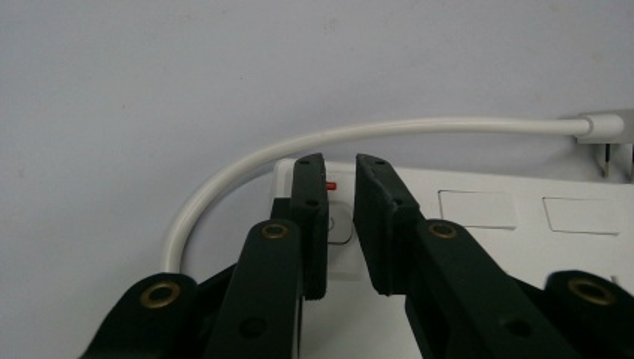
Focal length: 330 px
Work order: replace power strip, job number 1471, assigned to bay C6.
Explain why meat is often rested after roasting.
Resting lets the juices settle back into the meat so that fewer run out when it is carved.

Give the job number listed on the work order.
The job number is 1471.

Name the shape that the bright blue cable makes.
A curve, but the cable is white.

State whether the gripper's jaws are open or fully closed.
Open, with a gap between them.

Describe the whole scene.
A dark two-jawed gripper reaches over a white device that looks like a power strip, lying on a pale surface. A white cable curves around behind it, and a plug with metal prongs is partly visible at the right edge. A small red part shows between the jaws.

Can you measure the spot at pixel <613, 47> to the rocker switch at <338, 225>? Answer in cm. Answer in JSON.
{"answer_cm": 23}

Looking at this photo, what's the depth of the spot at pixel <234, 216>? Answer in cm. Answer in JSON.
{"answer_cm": 13}

